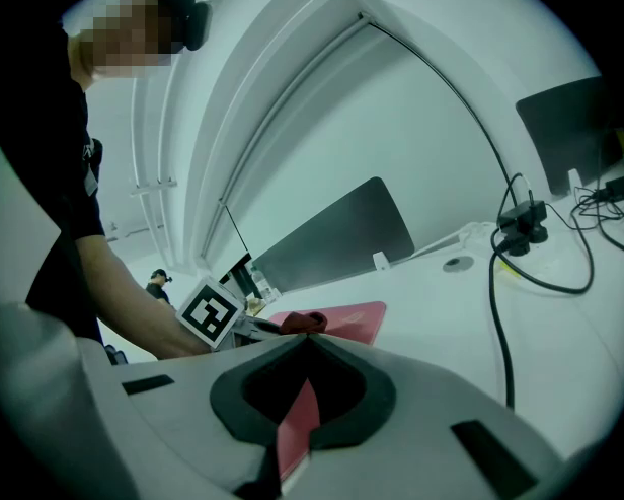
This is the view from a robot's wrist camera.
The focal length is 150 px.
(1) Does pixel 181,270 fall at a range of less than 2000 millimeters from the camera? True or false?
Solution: False.
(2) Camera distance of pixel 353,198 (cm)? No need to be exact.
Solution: Approx. 43 centimeters.
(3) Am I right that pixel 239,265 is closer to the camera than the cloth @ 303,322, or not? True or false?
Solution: False.
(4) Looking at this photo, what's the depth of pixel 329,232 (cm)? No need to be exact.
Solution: Approx. 51 centimeters.
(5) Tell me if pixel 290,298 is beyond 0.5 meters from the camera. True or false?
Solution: True.
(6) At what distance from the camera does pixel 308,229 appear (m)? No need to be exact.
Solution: Approx. 0.56 meters.
